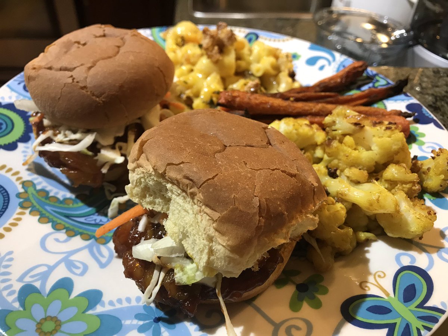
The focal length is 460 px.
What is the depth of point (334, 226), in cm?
19.1
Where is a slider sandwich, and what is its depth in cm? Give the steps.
Position in the image: (213, 210)
Opposite edges: (134, 279), (290, 141)
Apparent span = √((290 − 134)² + (279 − 141)²) = 208 px
Physical span ≈ 7.9 cm
Distance from the camera = focal length × physical span / apparent span = 460 × 7.9 / 208 = 17.5 cm
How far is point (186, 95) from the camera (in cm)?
27.4
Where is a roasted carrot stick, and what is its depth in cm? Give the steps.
Position in the image: (287, 106)
Opposite edges: (217, 101), (400, 113)
Apparent span = √((400 − 217)² + (113 − 101)²) = 183 px
Physical span ≈ 9.7 cm
Distance from the camera = focal length × physical span / apparent span = 460 × 9.7 / 183 = 24.4 cm
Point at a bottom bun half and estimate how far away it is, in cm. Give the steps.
Position in the image: (270, 280)
Opposite edges: (201, 302), (295, 244)
Apparent span = √((295 − 201)² + (302 − 244)²) = 110 px
Physical span ≈ 4.4 cm
Distance from the camera = focal length × physical span / apparent span = 460 × 4.4 / 110 = 18.4 cm
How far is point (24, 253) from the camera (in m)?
0.20
